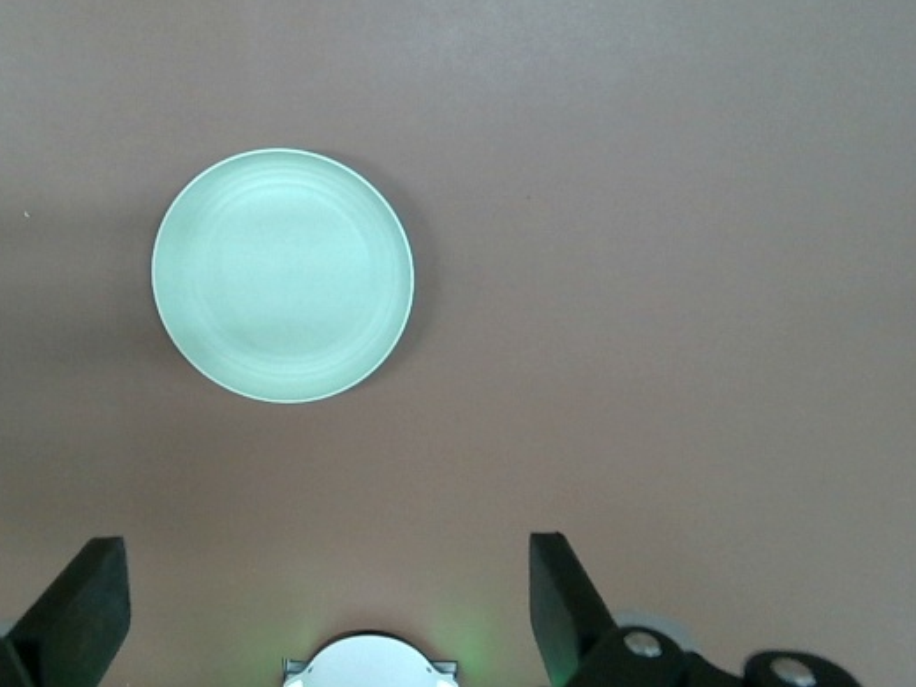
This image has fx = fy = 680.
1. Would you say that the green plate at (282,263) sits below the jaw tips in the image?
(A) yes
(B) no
B
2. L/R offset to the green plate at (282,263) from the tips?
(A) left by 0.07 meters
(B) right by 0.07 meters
A
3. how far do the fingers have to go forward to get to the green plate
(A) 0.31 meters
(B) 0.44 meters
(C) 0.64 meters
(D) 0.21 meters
B
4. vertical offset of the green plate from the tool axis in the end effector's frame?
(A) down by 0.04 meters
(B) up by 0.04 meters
B
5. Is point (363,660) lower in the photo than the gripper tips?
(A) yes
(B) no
A
